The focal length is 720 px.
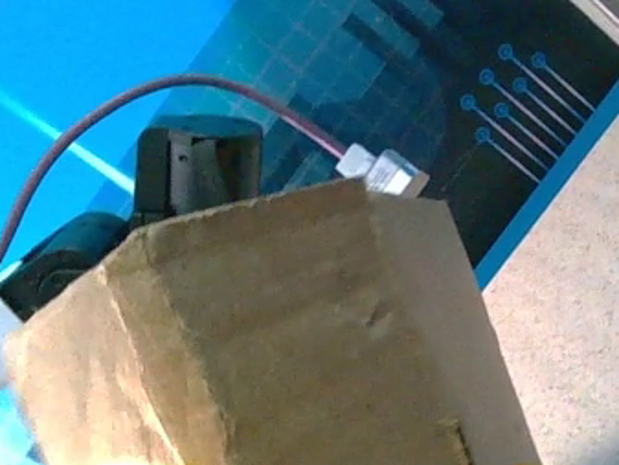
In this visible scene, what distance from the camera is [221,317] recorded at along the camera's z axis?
0.322 ft

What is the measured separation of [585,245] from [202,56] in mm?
446

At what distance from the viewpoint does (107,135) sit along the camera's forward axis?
2.582ft

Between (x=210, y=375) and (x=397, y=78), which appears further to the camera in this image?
(x=397, y=78)

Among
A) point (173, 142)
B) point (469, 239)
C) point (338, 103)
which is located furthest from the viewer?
point (469, 239)

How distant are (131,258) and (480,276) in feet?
2.613

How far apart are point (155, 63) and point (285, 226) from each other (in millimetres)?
719

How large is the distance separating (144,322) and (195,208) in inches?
12.46

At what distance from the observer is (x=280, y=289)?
0.343 ft

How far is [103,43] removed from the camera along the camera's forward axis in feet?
2.539

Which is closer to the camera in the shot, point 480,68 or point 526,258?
point 526,258

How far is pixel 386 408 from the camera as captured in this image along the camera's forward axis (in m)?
0.108

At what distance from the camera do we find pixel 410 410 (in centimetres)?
11.0

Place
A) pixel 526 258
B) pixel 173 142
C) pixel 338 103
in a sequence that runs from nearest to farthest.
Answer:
pixel 173 142
pixel 526 258
pixel 338 103

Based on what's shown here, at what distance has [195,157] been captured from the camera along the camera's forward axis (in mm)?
403

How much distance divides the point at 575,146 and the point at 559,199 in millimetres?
104

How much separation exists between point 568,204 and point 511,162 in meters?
0.118

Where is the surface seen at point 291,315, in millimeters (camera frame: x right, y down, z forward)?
(-3, 12, 104)

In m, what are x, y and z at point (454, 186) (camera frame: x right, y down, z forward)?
(0.174, -0.055, 0.856)

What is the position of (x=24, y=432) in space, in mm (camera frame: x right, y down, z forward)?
(-306, 215, 787)

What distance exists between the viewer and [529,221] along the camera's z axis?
83.6 centimetres

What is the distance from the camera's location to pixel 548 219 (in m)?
0.775

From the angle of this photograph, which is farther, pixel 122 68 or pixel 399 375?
pixel 122 68
